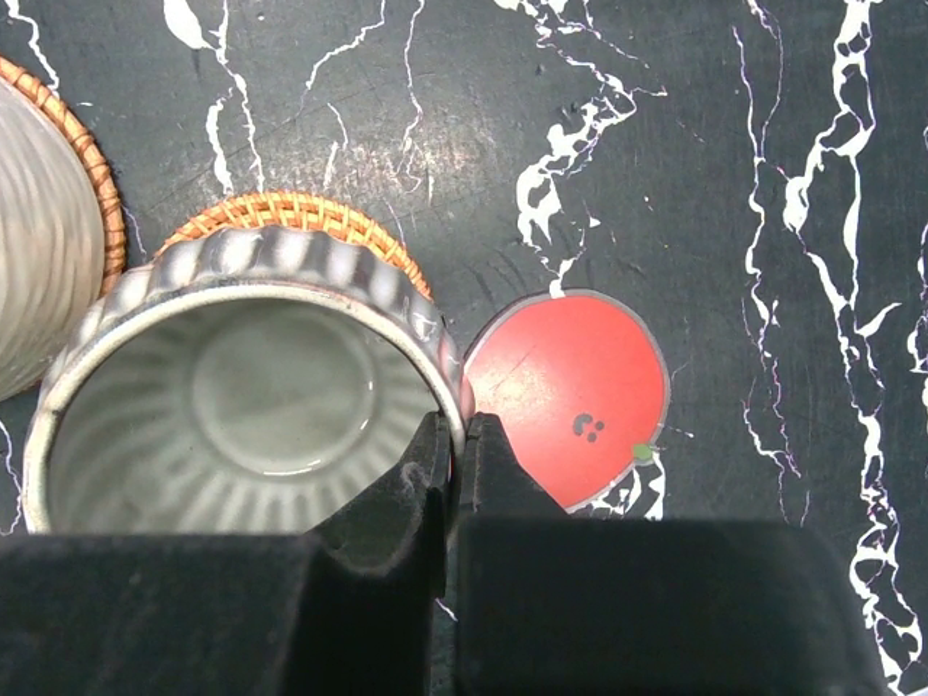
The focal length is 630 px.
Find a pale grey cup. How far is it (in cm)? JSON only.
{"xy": [248, 377], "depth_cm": 17.1}
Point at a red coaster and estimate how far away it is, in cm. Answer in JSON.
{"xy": [564, 369], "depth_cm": 23.4}
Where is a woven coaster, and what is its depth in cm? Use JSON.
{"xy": [5, 65], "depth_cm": 17.5}
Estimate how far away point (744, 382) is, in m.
0.254
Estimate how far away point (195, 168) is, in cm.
19.5
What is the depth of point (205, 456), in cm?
16.7
